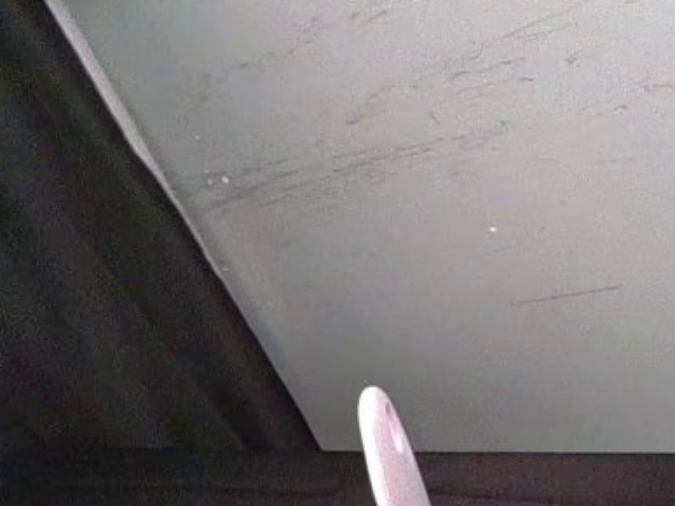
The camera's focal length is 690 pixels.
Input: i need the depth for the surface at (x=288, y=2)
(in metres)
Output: Somewhere near 0.719 metres.
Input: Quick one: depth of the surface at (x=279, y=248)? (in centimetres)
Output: About 89.8 centimetres from the camera.
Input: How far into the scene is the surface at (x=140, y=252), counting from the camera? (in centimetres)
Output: It's about 92.8 centimetres away.
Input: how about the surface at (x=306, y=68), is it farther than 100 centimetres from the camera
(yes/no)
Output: no
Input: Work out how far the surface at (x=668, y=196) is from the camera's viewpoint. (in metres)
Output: It's about 0.608 metres away.
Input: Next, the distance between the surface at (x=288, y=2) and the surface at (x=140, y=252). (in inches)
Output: roughly 15.3 inches
